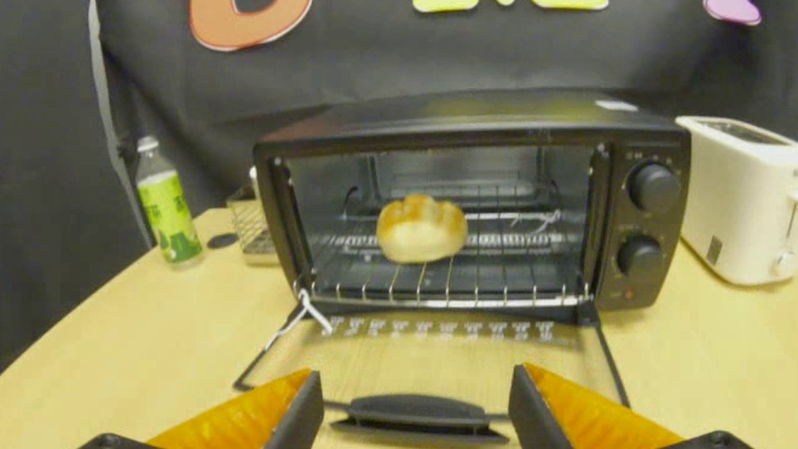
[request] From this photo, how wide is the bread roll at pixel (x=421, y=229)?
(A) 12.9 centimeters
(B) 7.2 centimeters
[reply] (B)
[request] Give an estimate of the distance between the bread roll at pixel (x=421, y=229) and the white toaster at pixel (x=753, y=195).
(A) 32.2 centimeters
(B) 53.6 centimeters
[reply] (A)
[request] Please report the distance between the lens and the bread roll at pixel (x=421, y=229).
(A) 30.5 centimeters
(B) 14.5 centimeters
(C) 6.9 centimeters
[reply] (A)
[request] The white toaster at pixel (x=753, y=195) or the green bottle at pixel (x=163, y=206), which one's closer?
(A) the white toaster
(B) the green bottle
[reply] (A)
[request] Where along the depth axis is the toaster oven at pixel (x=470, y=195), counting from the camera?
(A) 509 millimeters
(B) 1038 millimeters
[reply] (A)
